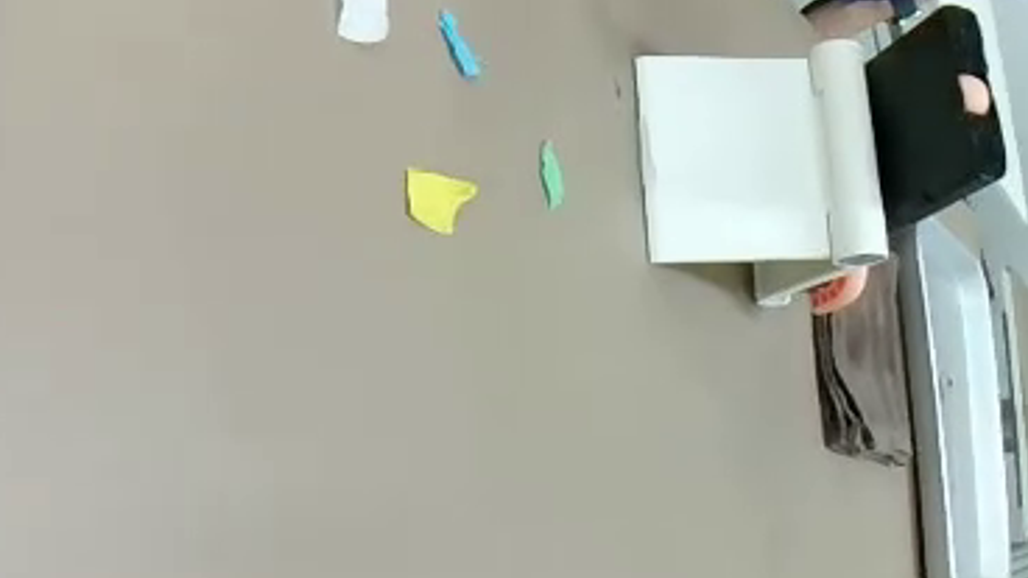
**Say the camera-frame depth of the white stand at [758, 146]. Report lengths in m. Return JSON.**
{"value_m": 0.463}

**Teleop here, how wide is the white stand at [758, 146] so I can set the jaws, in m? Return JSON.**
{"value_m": 0.108}

